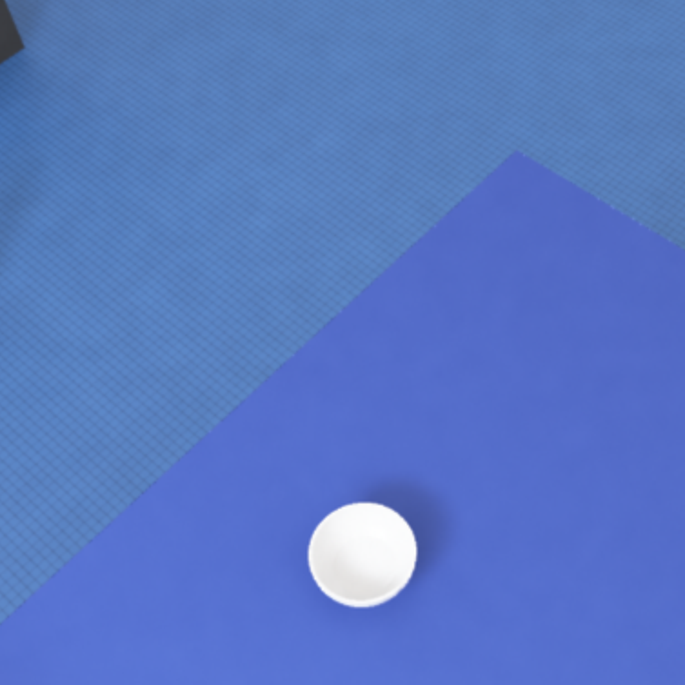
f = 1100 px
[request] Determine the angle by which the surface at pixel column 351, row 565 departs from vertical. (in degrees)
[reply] 90 degrees.
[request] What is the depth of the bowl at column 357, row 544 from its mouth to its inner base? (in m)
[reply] 0.032 m.
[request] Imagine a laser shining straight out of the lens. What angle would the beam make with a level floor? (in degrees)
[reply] 56 degrees.
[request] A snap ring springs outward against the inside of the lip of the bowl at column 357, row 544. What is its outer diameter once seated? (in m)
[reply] 0.096 m.
